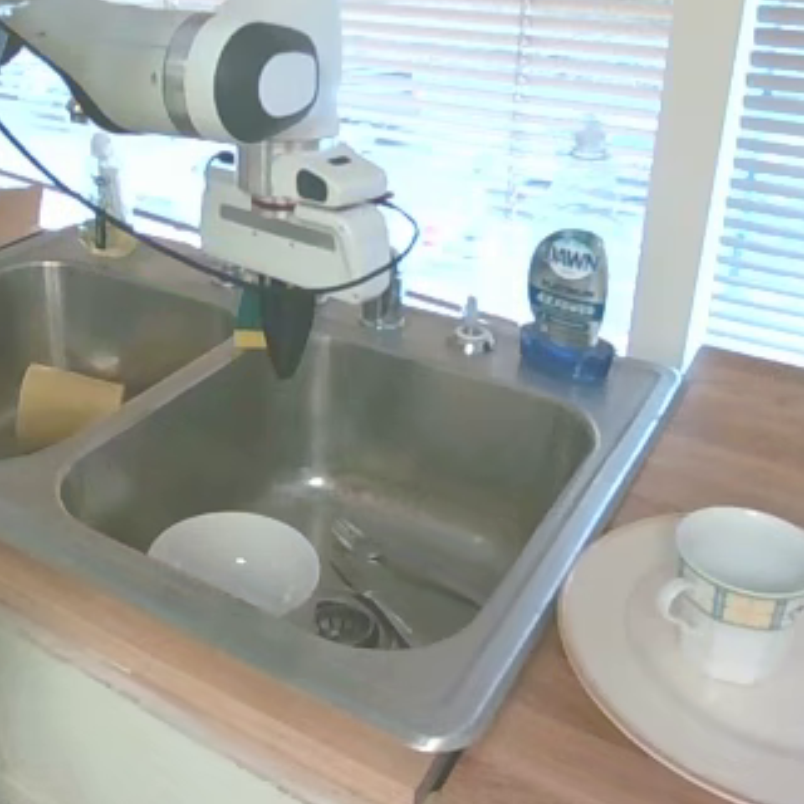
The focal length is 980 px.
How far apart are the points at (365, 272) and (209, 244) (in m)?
0.184
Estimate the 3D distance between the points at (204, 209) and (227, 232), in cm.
3.4
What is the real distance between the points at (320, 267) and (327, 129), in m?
0.110
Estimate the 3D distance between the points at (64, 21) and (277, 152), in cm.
19.0
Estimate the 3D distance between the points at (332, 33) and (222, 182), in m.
0.171
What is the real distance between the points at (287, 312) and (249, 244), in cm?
6.7
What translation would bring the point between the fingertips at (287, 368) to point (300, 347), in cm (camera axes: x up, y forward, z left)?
1.9, -1.4, -1.1
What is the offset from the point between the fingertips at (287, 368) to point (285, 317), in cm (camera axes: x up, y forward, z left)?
4.5, -3.3, 0.3
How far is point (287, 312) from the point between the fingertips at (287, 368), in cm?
6.2
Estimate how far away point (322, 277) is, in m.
0.796
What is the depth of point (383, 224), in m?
0.777
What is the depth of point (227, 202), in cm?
86.7
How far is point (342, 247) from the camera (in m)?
0.765
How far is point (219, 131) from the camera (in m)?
0.694
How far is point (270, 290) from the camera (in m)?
0.860
